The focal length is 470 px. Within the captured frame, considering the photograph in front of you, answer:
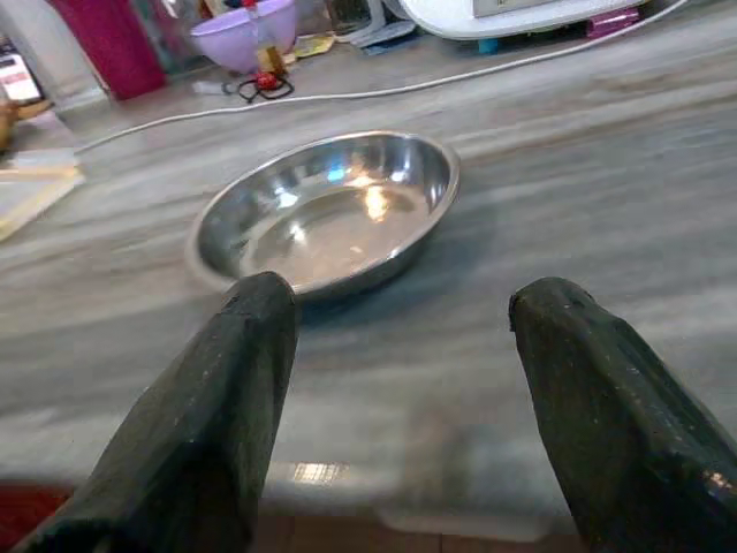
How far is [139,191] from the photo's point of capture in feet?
1.232

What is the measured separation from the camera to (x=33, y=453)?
7.22 inches

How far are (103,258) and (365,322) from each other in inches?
8.04

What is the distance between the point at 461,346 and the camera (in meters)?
0.167

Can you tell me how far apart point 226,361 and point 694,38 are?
0.388m

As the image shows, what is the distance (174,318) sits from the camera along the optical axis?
0.748 feet

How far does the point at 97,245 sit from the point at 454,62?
1.055 feet

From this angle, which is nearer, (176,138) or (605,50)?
(605,50)

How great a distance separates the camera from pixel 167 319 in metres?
0.229

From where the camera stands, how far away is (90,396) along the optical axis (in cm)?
19.9

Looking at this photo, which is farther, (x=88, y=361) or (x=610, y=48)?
(x=610, y=48)

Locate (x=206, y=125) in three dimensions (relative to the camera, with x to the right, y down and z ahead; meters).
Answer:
(-0.162, -0.147, 0.464)

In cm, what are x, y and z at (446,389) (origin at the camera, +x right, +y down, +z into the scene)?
(2.5, 3.9, 15.5)

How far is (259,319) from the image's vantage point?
79 millimetres

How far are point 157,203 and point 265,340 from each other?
12.16 inches

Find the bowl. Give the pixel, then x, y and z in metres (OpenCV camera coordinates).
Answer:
[326,214], at (-0.024, -0.032, 0.263)

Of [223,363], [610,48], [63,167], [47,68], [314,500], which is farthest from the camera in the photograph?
[47,68]

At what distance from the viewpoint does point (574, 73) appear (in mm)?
328
